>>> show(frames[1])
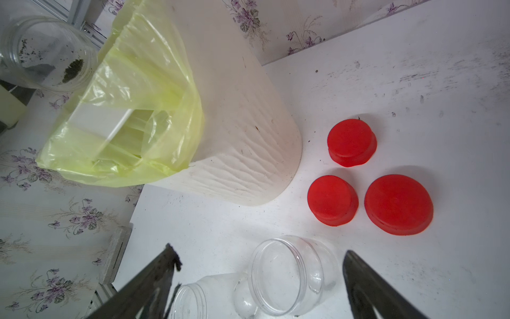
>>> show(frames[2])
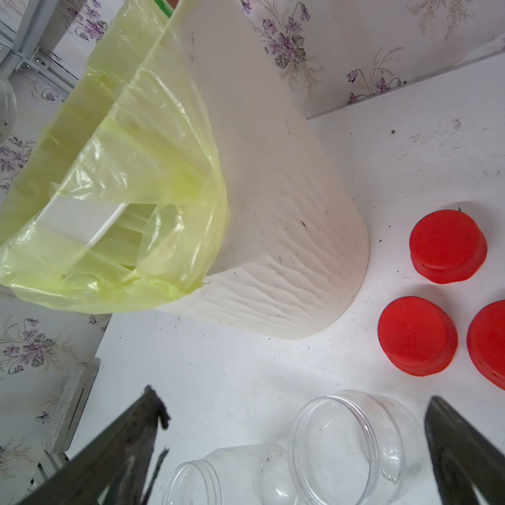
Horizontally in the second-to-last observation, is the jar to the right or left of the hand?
left

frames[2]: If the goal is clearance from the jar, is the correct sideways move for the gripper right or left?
left

